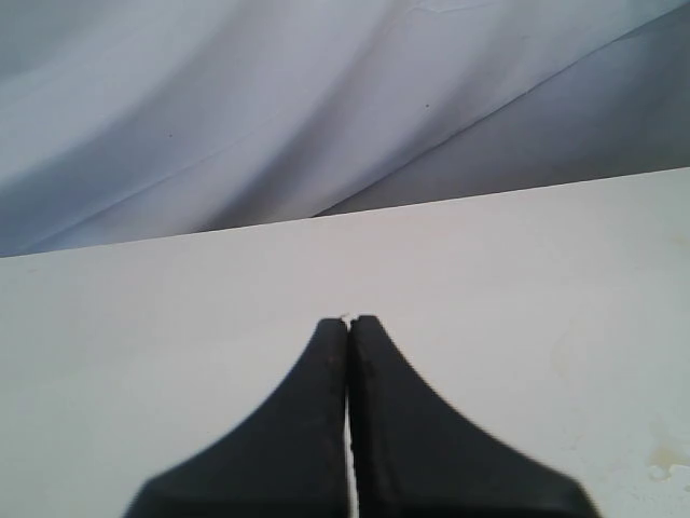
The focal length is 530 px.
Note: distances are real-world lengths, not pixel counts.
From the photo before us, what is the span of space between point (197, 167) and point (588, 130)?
1.881 ft

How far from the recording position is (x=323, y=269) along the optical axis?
508 mm

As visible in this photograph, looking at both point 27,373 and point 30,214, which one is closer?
point 27,373

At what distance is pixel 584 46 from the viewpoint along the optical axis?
27.00 inches

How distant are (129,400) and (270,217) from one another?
1.489 ft

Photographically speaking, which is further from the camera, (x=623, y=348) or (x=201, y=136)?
(x=201, y=136)

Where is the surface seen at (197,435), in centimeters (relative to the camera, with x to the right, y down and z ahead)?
(-10.1, 13.9, 37.1)

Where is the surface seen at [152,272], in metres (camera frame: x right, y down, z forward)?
(-0.187, 0.037, 0.523)

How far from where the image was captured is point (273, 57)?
62.7 cm

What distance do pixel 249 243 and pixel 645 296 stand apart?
361 millimetres

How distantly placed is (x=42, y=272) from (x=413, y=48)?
48.4cm

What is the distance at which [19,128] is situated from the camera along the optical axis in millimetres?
615

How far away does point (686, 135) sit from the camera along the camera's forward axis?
811 mm

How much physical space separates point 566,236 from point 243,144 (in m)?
0.427

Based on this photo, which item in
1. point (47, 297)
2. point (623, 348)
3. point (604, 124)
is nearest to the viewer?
point (623, 348)

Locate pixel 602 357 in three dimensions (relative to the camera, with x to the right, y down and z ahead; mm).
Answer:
(186, 88, 385)

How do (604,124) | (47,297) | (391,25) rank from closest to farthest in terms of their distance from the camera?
(47,297) < (391,25) < (604,124)

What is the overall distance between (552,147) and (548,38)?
0.199 m

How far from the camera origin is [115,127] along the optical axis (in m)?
0.652

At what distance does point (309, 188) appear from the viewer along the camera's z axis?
0.807 m

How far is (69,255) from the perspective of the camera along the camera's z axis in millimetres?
552

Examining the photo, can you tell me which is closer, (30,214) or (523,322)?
(523,322)

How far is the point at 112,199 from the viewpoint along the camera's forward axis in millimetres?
739
